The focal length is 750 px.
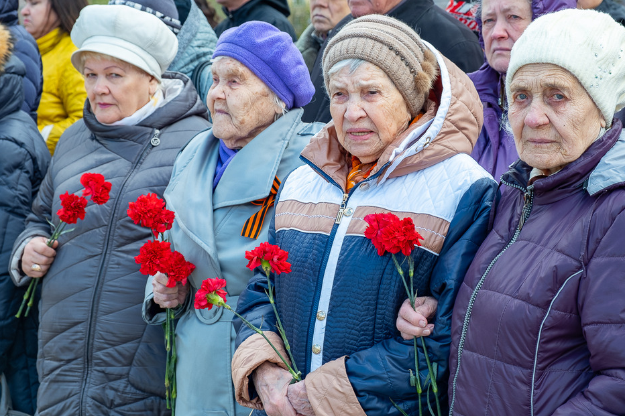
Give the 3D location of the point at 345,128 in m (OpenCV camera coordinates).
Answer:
(0.12, -0.28, 2.69)

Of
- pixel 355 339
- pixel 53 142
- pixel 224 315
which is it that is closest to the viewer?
pixel 355 339

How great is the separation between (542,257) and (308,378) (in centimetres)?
86

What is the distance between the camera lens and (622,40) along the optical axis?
2.19 metres

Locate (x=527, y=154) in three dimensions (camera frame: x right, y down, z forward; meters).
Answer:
(0.64, -0.16, 2.22)

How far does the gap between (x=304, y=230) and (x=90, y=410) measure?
1.57 metres

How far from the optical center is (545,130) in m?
2.17

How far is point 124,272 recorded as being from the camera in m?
3.52

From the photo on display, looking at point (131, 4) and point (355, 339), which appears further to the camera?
point (131, 4)

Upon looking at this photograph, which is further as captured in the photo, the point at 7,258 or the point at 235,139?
the point at 7,258

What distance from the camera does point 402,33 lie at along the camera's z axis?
2.68 m

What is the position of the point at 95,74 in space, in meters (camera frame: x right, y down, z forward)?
(-1.10, -0.68, 3.84)

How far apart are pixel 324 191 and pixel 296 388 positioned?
0.70 meters

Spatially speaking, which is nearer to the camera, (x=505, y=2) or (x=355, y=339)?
(x=355, y=339)

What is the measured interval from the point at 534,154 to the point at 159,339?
2.04 m

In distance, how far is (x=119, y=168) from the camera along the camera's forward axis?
3.65 m

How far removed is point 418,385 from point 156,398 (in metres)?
1.63

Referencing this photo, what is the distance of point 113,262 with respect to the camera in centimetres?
353

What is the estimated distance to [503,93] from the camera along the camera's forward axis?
350cm

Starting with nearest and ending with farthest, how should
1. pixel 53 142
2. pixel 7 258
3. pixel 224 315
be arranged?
pixel 224 315
pixel 7 258
pixel 53 142

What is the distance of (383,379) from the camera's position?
93.5 inches

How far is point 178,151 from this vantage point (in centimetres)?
368

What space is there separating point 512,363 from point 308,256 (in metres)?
0.82
